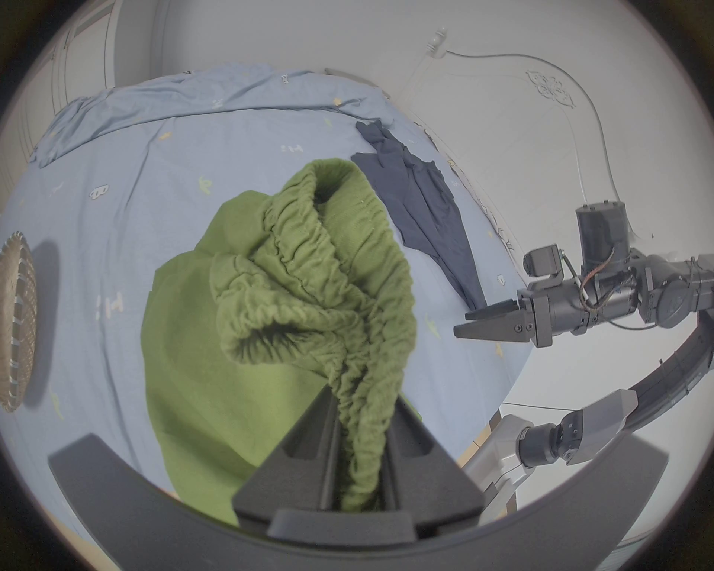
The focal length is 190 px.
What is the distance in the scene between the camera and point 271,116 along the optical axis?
382 millimetres

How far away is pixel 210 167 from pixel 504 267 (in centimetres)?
80.9

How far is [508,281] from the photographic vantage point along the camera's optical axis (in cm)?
50.7

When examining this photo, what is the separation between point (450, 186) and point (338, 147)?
42.4 centimetres

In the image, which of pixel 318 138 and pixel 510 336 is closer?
pixel 510 336

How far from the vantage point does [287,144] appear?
0.357 meters

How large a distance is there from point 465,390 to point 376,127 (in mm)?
784

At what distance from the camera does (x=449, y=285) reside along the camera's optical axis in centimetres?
37.2

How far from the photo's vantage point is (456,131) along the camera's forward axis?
0.669m

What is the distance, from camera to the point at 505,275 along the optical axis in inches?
20.33

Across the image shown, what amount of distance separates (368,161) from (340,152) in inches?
2.95

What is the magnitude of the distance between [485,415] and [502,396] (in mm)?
83

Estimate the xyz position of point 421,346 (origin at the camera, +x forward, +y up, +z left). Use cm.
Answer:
(28.8, -9.7, -10.2)

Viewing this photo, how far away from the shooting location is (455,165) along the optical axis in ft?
2.331

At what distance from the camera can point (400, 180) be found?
0.443 m

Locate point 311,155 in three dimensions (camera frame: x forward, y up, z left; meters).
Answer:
(0.370, 0.288, 0.100)

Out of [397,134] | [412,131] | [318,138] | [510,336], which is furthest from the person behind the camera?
[412,131]

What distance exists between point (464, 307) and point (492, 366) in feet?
0.481

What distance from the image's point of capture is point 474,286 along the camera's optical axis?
0.383 meters

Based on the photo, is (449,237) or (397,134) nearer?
(449,237)

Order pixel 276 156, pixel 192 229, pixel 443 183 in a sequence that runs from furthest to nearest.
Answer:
pixel 443 183 > pixel 276 156 > pixel 192 229

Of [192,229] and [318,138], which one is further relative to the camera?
[318,138]

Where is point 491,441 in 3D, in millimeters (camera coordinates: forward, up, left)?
(268, -315, -272)
